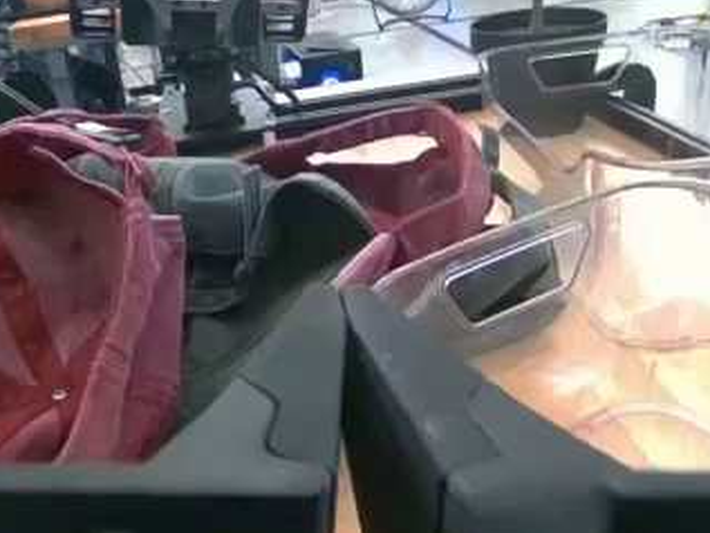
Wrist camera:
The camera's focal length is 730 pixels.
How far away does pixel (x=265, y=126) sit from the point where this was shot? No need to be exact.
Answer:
Approximately 71 centimetres.
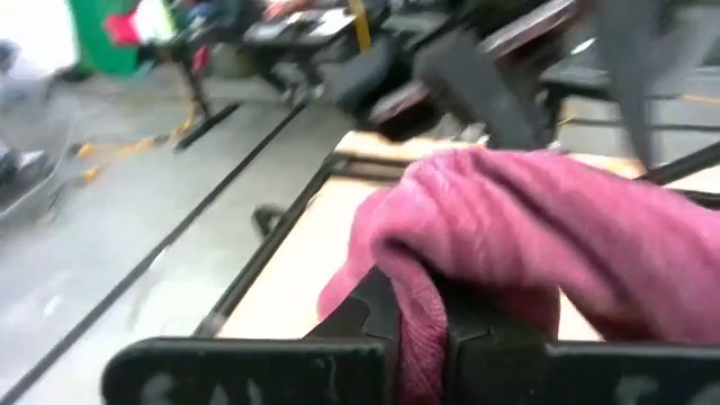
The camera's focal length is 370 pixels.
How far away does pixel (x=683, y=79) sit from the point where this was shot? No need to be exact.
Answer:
Approximately 82 centimetres.
